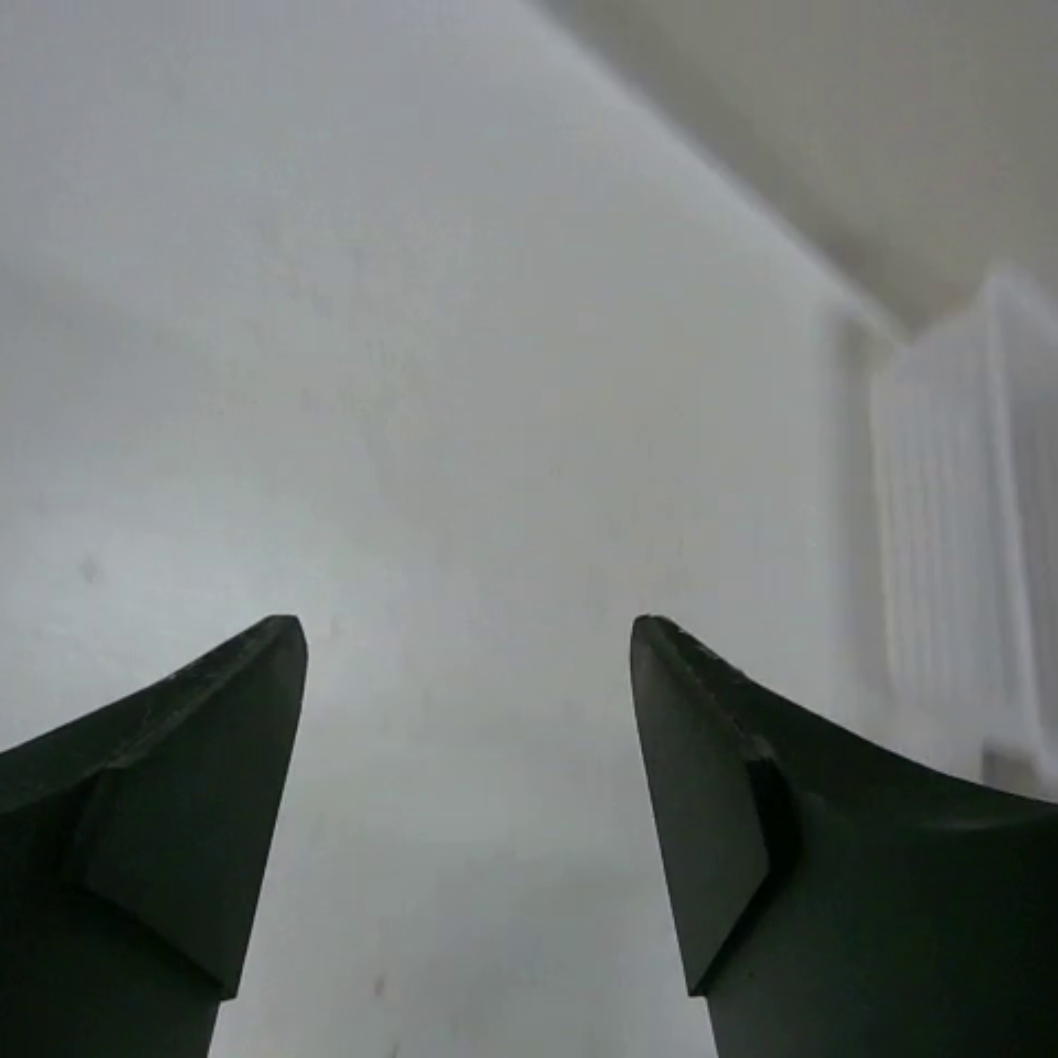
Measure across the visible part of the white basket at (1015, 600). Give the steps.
Actual span ≈ 30.5 cm
Opposite edges: (980, 295), (1028, 751)
Span in the image = √((1028 - 980)² + (751 - 295)²) = 459 px
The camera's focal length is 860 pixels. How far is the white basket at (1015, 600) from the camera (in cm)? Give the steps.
Distance from the camera = focal length × actual span / span in the image = 860 × 30.5 / 459 = 57.1 cm
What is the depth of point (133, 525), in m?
0.290
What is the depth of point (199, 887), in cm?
10.0
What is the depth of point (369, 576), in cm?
34.7
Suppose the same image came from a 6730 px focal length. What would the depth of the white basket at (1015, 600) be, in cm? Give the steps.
Distance from the camera = focal length × actual span / span in the image = 6730 × 30.5 / 459 = 447.2 cm
